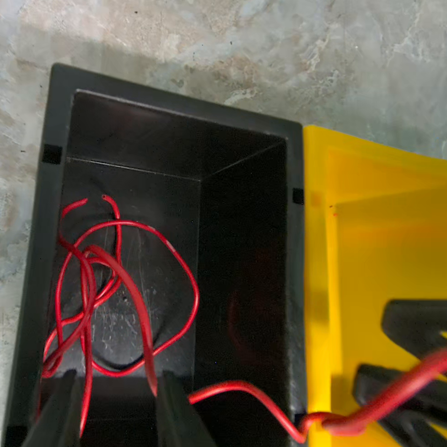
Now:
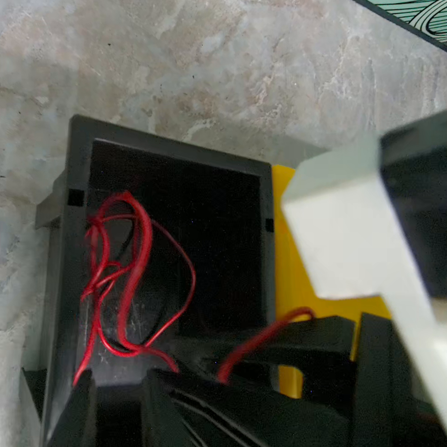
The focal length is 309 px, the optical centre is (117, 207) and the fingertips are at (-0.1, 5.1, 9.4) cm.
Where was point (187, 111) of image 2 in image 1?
[223, 80]
